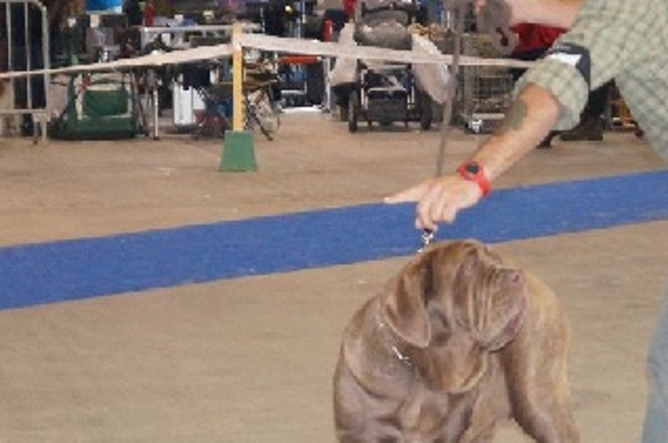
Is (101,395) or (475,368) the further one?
(101,395)

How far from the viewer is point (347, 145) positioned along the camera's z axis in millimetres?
17408

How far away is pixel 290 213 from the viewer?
12742 millimetres

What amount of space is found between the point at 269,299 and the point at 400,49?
8577 millimetres

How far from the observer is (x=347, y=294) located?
9452 mm

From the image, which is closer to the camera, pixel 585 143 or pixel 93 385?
pixel 93 385

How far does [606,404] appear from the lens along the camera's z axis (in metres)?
7.04

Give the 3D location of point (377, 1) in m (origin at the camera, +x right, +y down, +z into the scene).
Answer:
(0.36, -1.85, 18.00)

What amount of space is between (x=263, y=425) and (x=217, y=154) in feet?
33.4

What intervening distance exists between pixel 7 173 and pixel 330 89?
17.2 ft

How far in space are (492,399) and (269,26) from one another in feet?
52.8

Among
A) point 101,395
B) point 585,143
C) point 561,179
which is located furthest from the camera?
point 585,143

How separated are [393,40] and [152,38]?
2.19m

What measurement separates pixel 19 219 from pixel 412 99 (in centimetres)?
665

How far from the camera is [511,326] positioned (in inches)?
170

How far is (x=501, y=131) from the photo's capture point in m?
4.14

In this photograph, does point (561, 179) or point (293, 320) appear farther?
point (561, 179)

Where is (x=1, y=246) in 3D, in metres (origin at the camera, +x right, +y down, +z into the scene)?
(-1.79, 0.14, 11.46)

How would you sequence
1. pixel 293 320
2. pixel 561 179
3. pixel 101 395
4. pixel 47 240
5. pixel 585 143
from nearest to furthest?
pixel 101 395 → pixel 293 320 → pixel 47 240 → pixel 561 179 → pixel 585 143

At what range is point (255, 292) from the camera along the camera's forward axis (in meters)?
9.59

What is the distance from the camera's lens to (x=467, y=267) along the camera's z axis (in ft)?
13.9

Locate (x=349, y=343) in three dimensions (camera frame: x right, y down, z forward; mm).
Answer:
(33, 257, 4509)

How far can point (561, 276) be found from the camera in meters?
9.90
